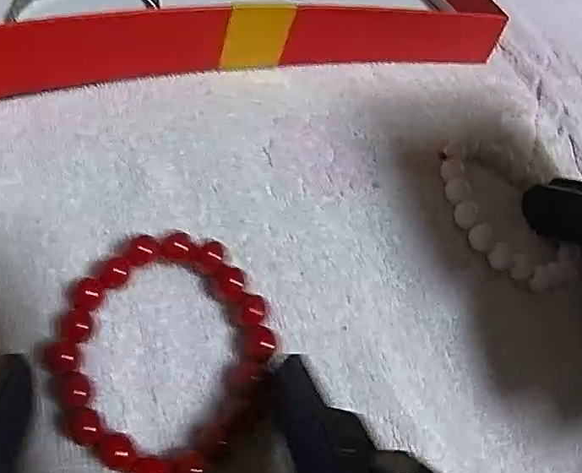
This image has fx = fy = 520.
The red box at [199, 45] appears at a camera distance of 7 in.
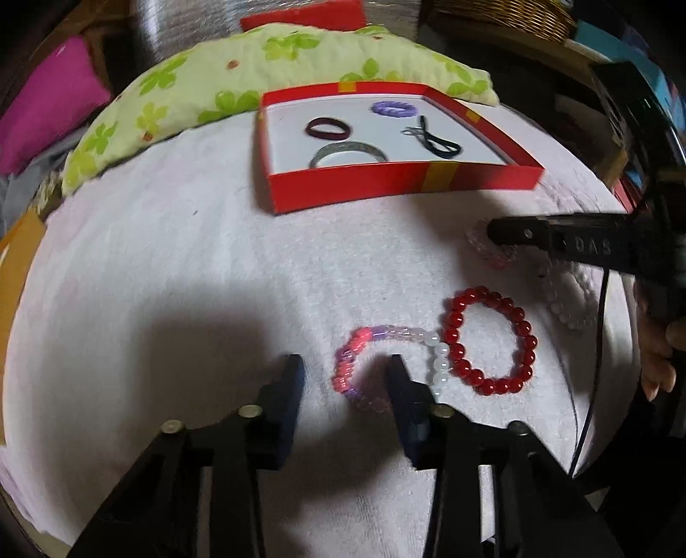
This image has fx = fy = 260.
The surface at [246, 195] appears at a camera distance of 8 in.
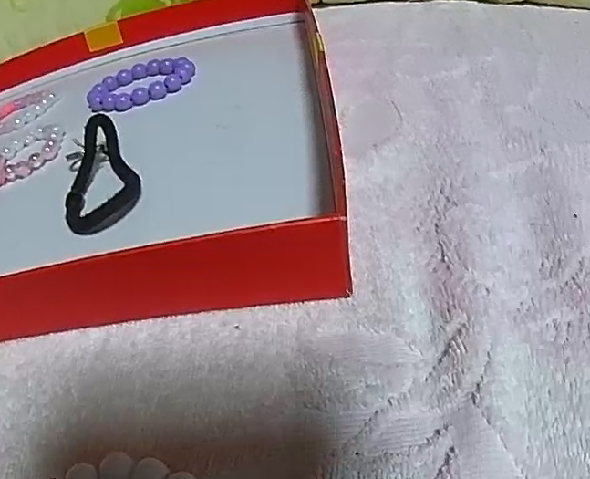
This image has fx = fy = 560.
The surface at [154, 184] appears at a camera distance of 9 in.
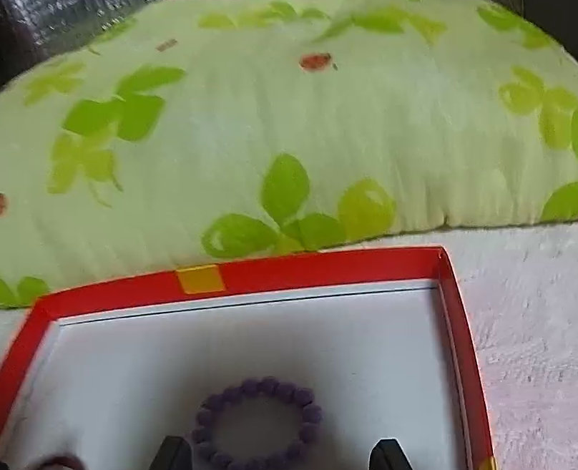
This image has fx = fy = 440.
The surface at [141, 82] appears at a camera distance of 12 in.
